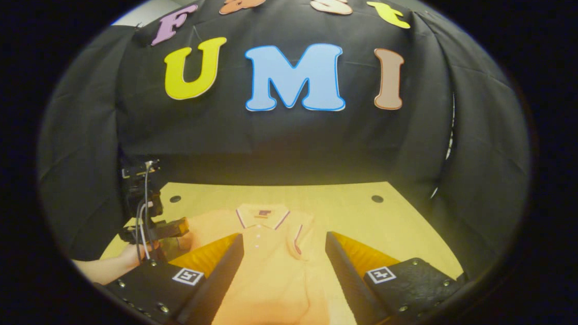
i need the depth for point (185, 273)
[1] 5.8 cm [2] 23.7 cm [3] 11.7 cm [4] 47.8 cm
1
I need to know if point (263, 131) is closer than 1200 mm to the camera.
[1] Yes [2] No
1
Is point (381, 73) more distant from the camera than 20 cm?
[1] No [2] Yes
2
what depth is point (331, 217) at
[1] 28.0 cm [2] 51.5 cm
2
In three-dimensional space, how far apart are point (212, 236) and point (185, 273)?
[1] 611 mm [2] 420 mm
2
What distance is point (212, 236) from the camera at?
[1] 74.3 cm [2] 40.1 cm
2
